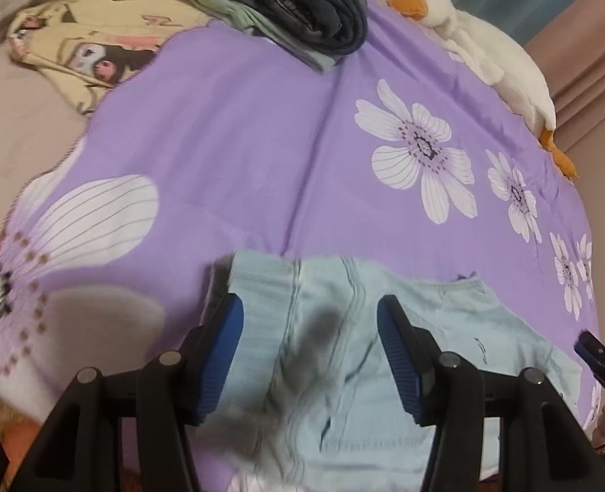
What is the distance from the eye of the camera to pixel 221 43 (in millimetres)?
242

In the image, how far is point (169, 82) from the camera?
199mm

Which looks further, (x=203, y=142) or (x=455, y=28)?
(x=455, y=28)

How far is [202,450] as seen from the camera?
0.440 feet

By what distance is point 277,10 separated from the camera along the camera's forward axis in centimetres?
27.5

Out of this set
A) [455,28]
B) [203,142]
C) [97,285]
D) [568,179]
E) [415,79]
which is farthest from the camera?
[568,179]

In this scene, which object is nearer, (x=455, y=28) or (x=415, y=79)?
(x=415, y=79)

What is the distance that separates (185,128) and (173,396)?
0.193 meters

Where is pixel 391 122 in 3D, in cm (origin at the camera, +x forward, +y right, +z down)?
(36.0, 11.7, -16.3)

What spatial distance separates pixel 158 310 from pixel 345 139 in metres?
0.240

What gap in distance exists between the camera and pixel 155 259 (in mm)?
163

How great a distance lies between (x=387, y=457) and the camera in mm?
168

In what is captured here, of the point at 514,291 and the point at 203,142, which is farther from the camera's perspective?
the point at 514,291

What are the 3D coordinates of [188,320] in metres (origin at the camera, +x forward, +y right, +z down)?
(0.160, -0.066, 0.044)

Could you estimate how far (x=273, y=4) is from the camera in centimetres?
27.1

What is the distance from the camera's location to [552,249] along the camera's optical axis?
52.7 centimetres

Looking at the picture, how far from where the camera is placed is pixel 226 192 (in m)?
0.204

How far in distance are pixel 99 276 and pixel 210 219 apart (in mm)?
82

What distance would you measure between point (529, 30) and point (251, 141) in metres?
1.518

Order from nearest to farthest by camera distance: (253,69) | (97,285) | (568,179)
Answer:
(97,285) < (253,69) < (568,179)

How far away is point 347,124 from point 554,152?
0.931 meters

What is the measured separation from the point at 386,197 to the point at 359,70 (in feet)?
0.762

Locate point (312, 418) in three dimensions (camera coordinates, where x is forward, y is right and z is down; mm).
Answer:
(154, 5, 101)
